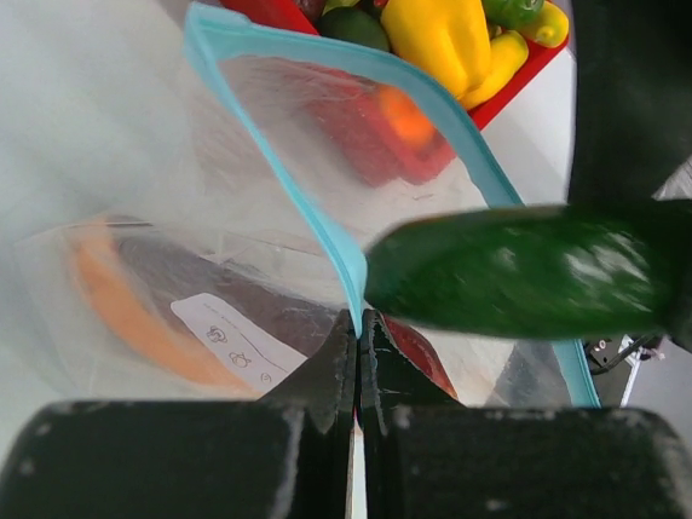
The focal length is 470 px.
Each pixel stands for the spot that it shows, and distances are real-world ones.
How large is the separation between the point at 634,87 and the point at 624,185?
0.033 metres

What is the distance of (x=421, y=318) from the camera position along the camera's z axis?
12.8cm

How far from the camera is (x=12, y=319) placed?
0.928 feet

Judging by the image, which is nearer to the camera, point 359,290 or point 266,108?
point 359,290

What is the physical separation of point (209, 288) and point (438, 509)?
30.1cm

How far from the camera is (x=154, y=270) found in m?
0.312

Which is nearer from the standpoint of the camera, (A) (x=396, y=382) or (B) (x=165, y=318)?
(A) (x=396, y=382)

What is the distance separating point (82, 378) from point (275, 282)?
13.1 centimetres

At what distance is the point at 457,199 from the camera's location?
17.44 inches

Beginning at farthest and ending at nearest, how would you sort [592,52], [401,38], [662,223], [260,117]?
[260,117] → [401,38] → [592,52] → [662,223]

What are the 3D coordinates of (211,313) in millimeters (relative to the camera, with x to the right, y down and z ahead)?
(-86, 35, 307)

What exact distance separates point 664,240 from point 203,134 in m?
0.317

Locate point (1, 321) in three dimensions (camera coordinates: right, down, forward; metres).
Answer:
(-0.200, 0.036, 0.280)

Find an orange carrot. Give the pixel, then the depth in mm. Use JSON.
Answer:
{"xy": [120, 304], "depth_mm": 302}

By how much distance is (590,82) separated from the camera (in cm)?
14.6

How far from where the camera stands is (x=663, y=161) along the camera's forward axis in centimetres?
16.0

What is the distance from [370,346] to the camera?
11.1cm

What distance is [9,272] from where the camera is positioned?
0.287 meters
